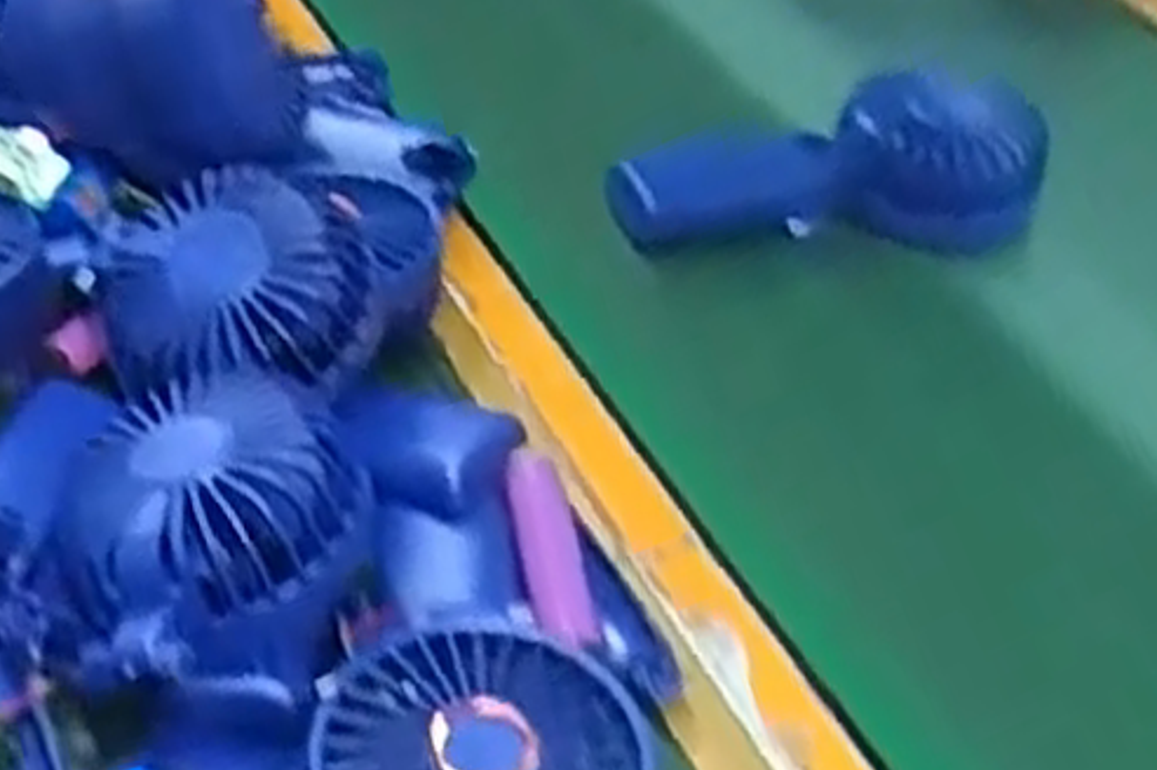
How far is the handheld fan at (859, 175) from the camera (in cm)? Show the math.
Opposite edges: (617, 164), (1047, 161)
Actual size ≈ 17.5 cm
Size in the image = √((1047 - 617)² + (164 - 161)²) = 430 px
Focal length ≈ 1710 px
Distance from the camera = focal length × actual size / size in the image = 1710 × 17.5 / 430 = 69.6 cm
